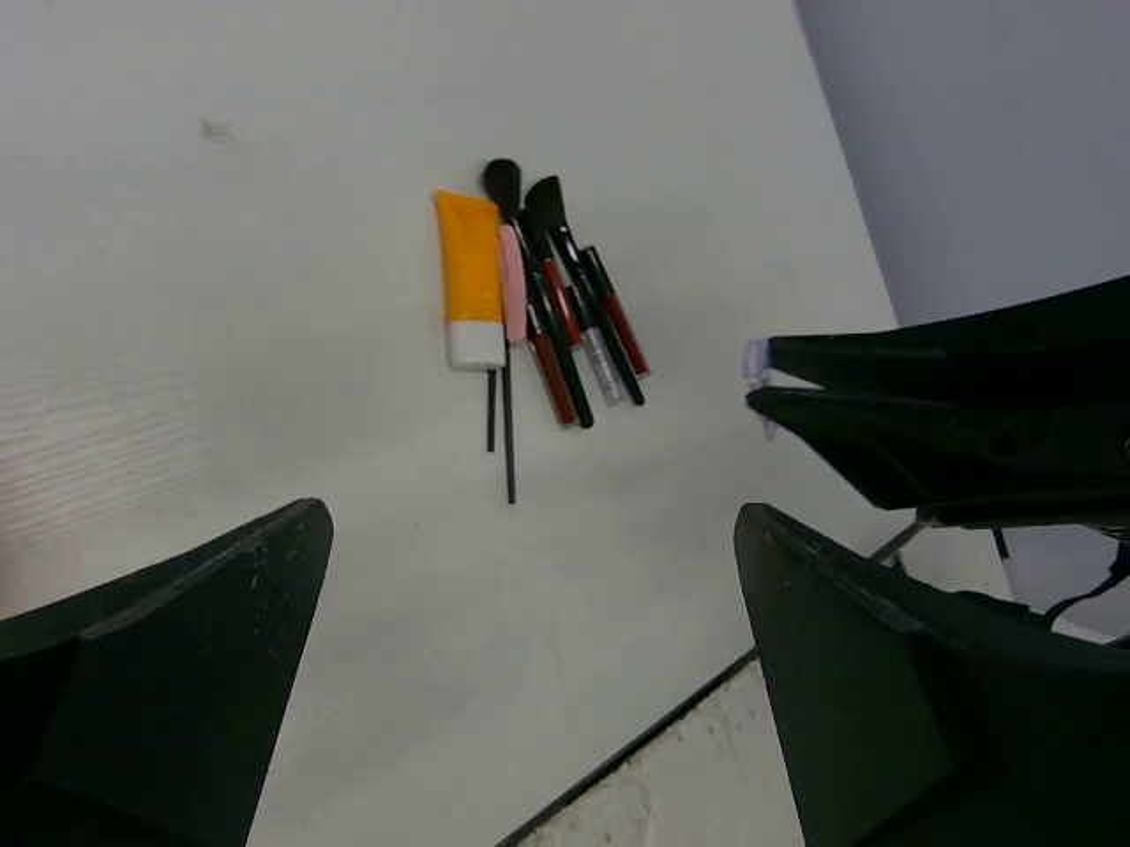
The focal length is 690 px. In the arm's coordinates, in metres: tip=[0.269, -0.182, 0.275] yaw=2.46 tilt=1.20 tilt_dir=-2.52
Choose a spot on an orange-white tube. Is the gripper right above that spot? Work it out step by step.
Orange-white tube: pixel (470, 279)
Spot straight below the gripper: (269, 558)
Gap right in the image ≈ 0.097 m
Gap up in the image ≈ 0.173 m
Image right, in the arm's axes = (cos(yaw), sin(yaw)) = (cos(2.46), sin(2.46)) = (-0.777, 0.630)
Image up, in the arm's axes = (-sin(yaw), cos(yaw)) = (-0.630, -0.777)
Move = gap right · image right + gap up · image up = 0.097 · (-0.777, 0.630) + 0.173 · (-0.630, -0.777) = (-0.184, -0.073) m
Target = tip + move = (0.269, -0.182) + (-0.184, -0.073) = (0.085, -0.255) m
Distance to move = √((-0.184)² + (-0.073)²) = 0.198 m
Lined up (within 0.02 m)? 0.198 ≥ 0.02, so no
